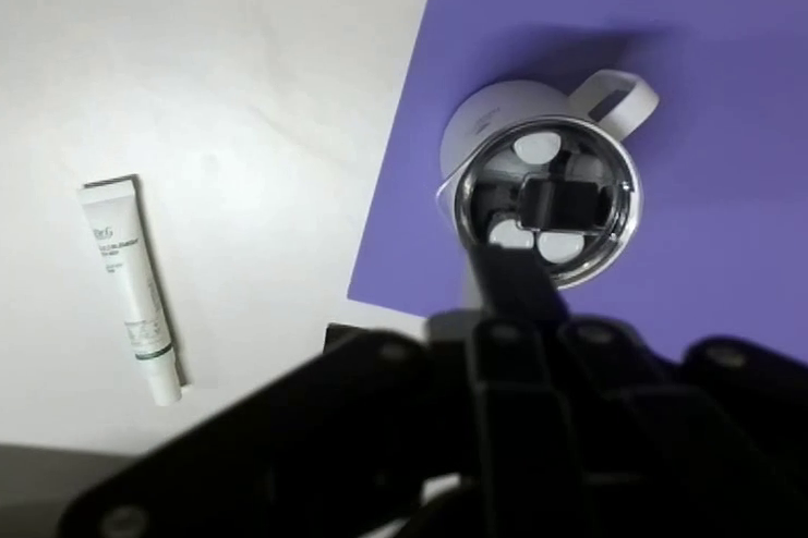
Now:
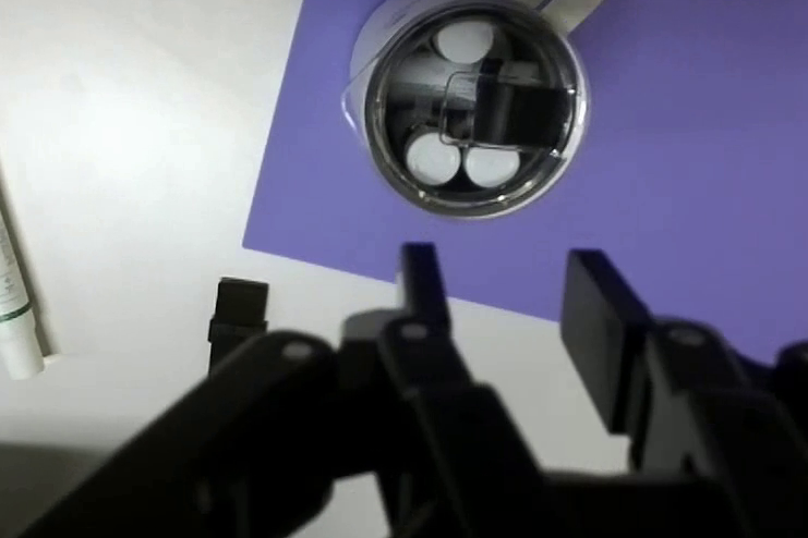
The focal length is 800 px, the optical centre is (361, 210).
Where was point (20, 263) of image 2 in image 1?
[164, 310]
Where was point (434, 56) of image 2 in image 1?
[512, 154]
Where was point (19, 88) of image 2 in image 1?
[168, 168]
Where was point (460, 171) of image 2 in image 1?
[534, 250]
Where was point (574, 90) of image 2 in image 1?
[628, 187]
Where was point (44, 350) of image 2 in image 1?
[181, 381]
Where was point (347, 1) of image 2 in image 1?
[439, 94]
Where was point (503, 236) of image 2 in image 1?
[573, 291]
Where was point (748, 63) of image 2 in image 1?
[796, 143]
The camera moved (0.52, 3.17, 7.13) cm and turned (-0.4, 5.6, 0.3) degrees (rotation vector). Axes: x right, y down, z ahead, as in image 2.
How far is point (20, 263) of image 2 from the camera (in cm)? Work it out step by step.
Same point in image 1: (164, 310)
Lens distortion: small
Corrected for the turn = (164, 310) rotated by (0.4, -5.6, -0.3) degrees = (79, 308)
Disparity in x = 79 - 20 = 59 px
Pixels from centre = 79 - 361 = -282 px
Depth = (focal length × move right - pixels from centre × move ahead) / disparity = (800 × 0.52 - (-282) × 7.13) / 59 = (416 - (-2010.66)) / 59 = 2426.66 / 59 = 41.1 cm
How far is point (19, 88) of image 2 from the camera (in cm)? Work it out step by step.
Same point in image 1: (168, 168)
Lens distortion: small
Corrected for the turn = (168, 168) rotated by (0.4, -5.6, -0.3) degrees = (83, 162)
Disparity in y = 162 - 88 = 74 px
Pixels from centre = 162 - 210 = -48 px
Depth = (focal length × move down - pixels from centre × move ahead) / disparity = (800 × 3.17 - (-48) × 7.13) / 74 = (2536 - (-342.24)) / 74 = 2878.24 / 74 = 38.9 cm
